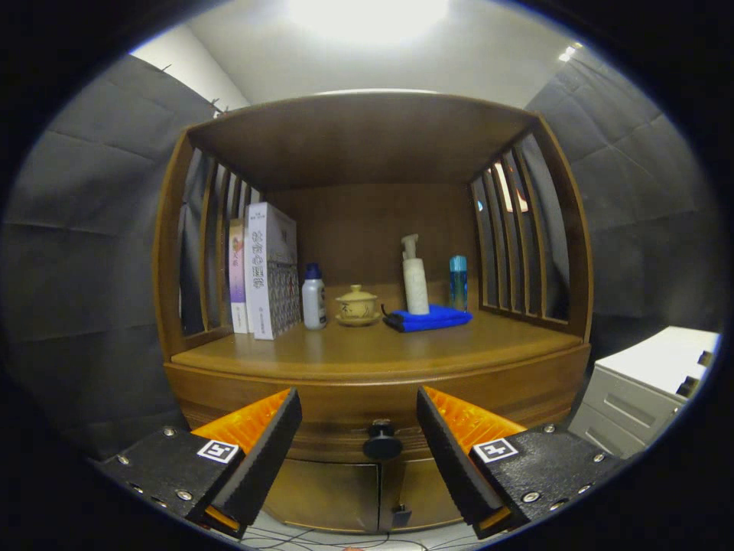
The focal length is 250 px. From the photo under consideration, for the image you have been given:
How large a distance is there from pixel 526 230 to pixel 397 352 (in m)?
0.318

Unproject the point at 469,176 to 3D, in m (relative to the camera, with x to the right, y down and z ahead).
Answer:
(0.243, -0.269, 0.512)

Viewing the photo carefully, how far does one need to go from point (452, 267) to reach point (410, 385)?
12.67 inches

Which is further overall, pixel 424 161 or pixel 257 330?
pixel 424 161

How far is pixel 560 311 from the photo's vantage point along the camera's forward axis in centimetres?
86.1

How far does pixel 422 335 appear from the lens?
14.27 inches

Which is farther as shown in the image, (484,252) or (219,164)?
(484,252)

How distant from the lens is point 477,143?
0.354 m

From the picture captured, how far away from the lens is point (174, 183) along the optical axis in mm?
248

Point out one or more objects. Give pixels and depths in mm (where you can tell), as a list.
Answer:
- bright ceiling light (366, 15)
- closed drawer (336, 418): 214 mm
- wooden cabinet (366, 398): 216 mm
- bench (374, 347): 317 mm
- lidded cup (357, 304): 447 mm

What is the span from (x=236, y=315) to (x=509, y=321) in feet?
1.588

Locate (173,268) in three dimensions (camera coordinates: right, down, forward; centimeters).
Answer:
(-25.6, -1.4, 25.9)

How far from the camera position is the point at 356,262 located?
22.64 inches

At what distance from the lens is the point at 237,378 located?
221mm

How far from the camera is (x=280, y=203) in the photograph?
58.2 cm

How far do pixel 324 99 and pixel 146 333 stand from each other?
3.044ft

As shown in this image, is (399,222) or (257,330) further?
(399,222)

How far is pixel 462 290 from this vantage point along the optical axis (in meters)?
0.480
